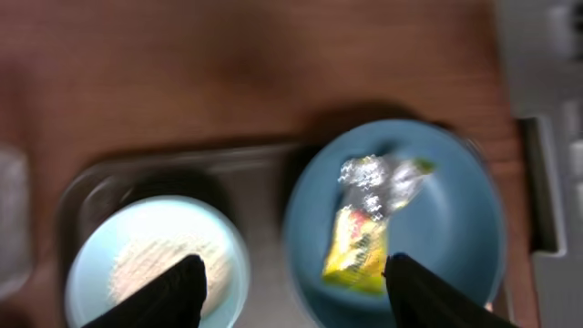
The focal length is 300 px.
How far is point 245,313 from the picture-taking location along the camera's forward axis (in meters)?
0.265

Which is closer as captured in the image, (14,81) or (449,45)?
(14,81)

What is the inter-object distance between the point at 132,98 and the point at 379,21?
267 millimetres

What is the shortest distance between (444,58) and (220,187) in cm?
28.5

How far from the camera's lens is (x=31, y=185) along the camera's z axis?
0.246m

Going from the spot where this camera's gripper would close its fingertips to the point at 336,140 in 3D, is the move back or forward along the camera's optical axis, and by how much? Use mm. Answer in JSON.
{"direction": "forward", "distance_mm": 152}

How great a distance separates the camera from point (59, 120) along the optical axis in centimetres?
25.5

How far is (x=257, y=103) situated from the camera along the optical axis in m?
0.290

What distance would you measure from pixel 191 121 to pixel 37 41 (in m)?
0.149

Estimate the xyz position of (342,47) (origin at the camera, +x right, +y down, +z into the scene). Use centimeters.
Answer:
(5.2, -12.4, 31.3)

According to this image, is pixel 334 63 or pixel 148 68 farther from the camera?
pixel 334 63

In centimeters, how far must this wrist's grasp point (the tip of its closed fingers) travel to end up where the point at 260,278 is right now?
19.2

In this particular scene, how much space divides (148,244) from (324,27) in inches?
10.65

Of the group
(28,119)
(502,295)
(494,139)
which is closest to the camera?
(28,119)

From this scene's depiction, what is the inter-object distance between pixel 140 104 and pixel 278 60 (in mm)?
137

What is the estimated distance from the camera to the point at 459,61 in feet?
1.112

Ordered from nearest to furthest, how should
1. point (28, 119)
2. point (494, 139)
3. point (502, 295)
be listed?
point (28, 119)
point (502, 295)
point (494, 139)

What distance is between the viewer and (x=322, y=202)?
28.3 cm

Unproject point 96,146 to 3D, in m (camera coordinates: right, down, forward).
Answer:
(-0.174, -0.016, 0.259)

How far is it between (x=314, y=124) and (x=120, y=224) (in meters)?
0.192

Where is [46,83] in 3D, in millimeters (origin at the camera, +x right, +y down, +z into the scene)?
(-217, -71, 256)

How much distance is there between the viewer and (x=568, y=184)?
0.943ft

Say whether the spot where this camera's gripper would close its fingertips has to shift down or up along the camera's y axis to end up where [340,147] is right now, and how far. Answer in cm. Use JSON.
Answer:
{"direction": "up", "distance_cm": 5.0}

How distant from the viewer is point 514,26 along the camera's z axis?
0.326m

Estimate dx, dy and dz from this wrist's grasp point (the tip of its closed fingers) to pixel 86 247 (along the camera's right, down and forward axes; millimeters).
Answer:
(-146, 25, 113)

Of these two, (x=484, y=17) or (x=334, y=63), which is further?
(x=484, y=17)

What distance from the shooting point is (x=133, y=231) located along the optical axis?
248mm
